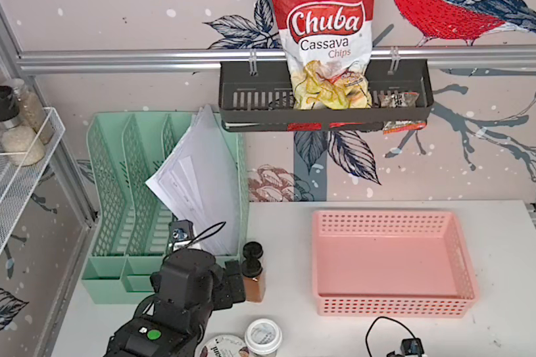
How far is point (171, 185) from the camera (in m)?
0.93
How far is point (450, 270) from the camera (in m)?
1.10
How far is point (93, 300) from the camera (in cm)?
105.3
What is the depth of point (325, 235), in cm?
116.8
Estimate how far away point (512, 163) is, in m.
1.21
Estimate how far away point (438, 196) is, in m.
1.26
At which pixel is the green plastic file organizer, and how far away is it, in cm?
(127, 215), 123.2 cm
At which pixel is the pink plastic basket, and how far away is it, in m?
(371, 263), 1.135 m
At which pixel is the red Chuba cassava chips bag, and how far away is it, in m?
(326, 73), 0.869 m
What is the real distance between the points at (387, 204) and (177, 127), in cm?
55.9
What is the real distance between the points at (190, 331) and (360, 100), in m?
0.54
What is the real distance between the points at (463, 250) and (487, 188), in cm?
28.0
